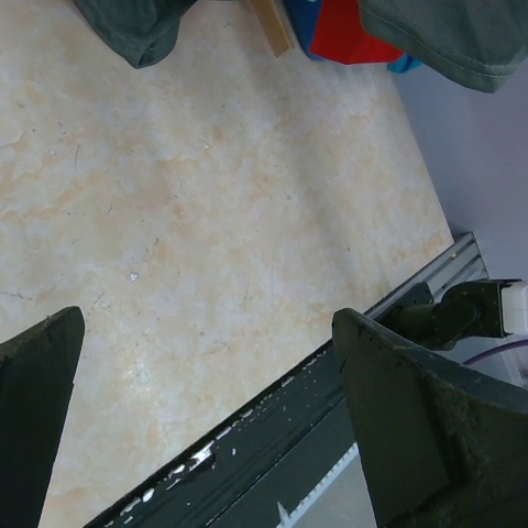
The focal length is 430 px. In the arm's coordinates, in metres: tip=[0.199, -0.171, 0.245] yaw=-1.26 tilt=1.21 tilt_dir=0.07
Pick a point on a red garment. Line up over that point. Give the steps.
Red garment: at (340, 41)
Where the gripper would land: (54, 356)
Offset right in the image ≈ 0.154 m
Offset up in the image ≈ 0.236 m
Image right, in the arm's axes = (cos(yaw), sin(yaw)) = (cos(-1.26), sin(-1.26)) = (0.306, -0.952)
Image up, in the arm's axes = (-sin(yaw), cos(yaw)) = (0.952, 0.306)
Move = offset right * image right + offset up * image up = 0.154 * (0.306, -0.952) + 0.236 * (0.952, 0.306) = (0.272, -0.074) m
New position = tip + move = (0.199, -0.171) + (0.272, -0.074) = (0.471, -0.245) m
Distance to move = sqrt(0.272^2 + (-0.074)^2) = 0.282 m
Lined up already (within 0.02 m)? 0.282 >= 0.02, so no
